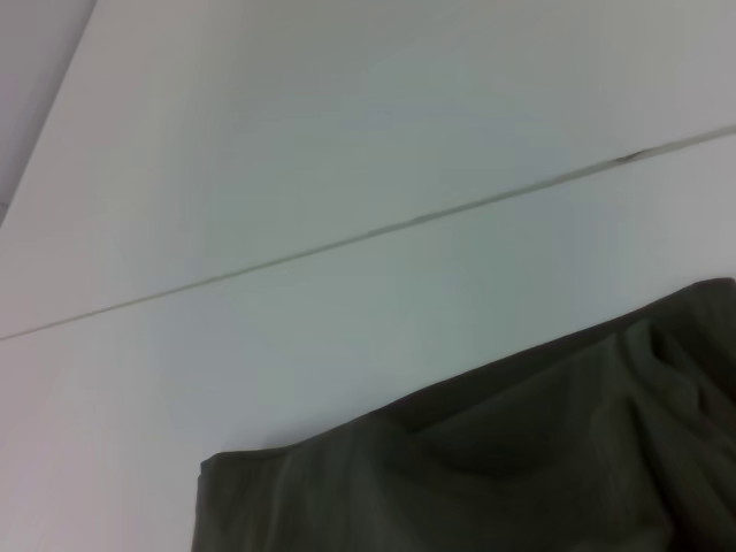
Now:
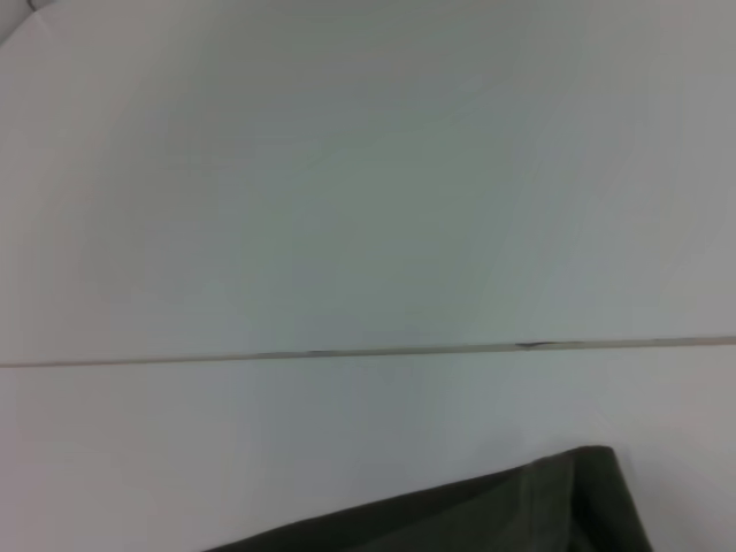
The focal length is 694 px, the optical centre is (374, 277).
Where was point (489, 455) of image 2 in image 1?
[592, 273]
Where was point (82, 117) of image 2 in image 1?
[171, 60]
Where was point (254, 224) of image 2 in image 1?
[340, 116]
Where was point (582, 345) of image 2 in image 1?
[672, 146]
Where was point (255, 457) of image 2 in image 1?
[383, 321]
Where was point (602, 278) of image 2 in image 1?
[685, 73]
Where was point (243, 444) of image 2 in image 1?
[370, 313]
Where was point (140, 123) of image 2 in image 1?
[221, 49]
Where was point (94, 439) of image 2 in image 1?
[250, 336]
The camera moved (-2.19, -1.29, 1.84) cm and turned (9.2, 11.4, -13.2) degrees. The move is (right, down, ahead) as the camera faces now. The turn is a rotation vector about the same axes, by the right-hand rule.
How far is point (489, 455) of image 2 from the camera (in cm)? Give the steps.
Match in image 1: (592, 273)
Lens distortion: small
Corrected for the turn = (592, 273) rotated by (-9.2, -11.4, 13.2) degrees = (433, 416)
Shift in x = 433 − 489 = -56 px
Pixels from centre = 433 − 374 = 59 px
Depth = (focal length × move right − pixels from centre × move ahead) / shift = (694 × (-2.19) − 59 × 1.84) / (-56) = (-1519.86 − 108.56) / (-56) = -1628.42 / (-56) = 29.1 cm
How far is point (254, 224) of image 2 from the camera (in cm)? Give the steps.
Match in image 1: (340, 116)
Lens distortion: small
Corrected for the turn = (340, 116) rotated by (-9.2, -11.4, 13.2) degrees = (227, 208)
Shift in x = 227 − 254 = -27 px
Pixels from centre = 227 − 374 = -147 px
Depth = (focal length × move right − pixels from centre × move ahead) / shift = (694 × (-2.19) − (-147) × 1.84) / (-27) = (-1519.86 − (-270.48)) / (-27) = -1249.38 / (-27) = 46.3 cm
